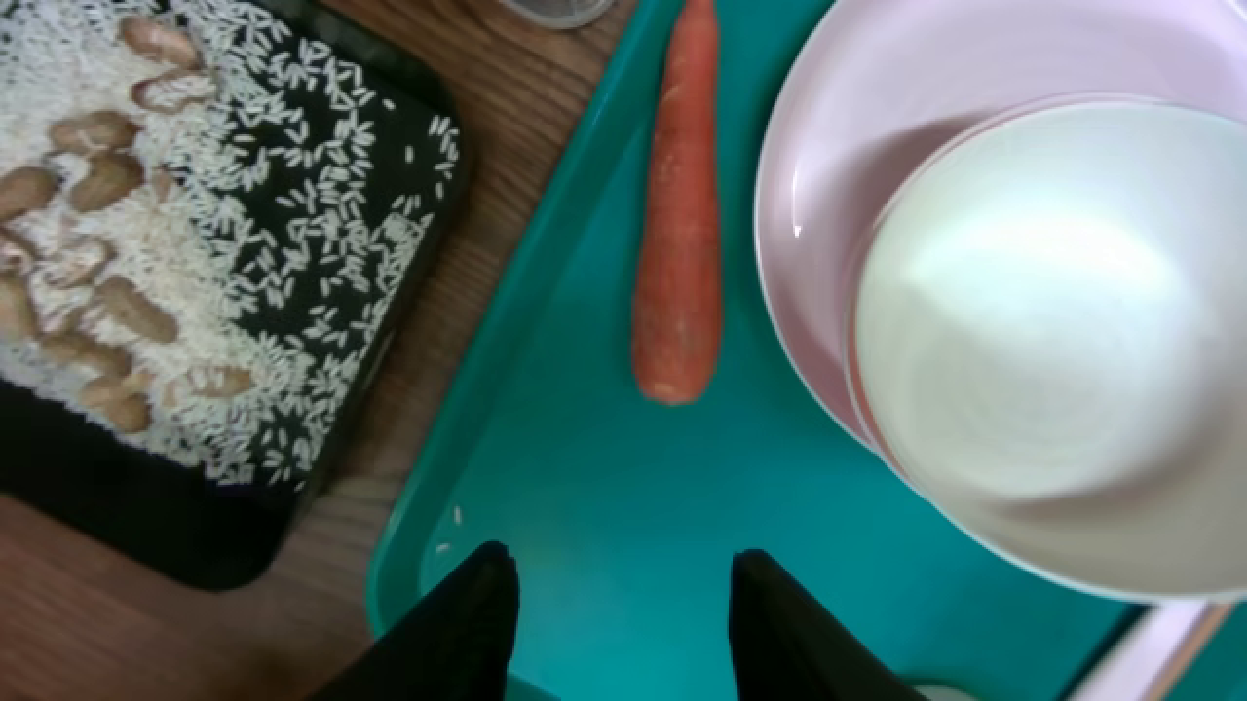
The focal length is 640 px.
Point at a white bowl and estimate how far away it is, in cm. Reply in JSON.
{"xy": [1049, 310], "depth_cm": 19.5}
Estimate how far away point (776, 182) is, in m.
0.200
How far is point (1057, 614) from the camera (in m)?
0.237
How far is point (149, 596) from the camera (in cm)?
25.9
